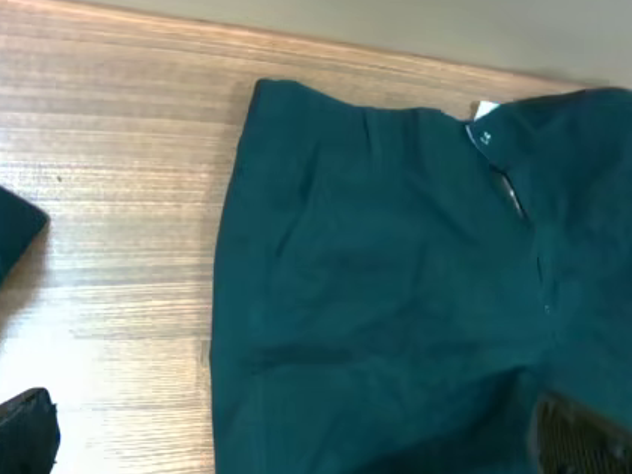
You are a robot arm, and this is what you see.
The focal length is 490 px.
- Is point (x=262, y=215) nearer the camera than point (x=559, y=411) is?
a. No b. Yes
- a.
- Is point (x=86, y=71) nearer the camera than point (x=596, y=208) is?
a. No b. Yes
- b.
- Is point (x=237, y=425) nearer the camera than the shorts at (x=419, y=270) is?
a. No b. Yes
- b.
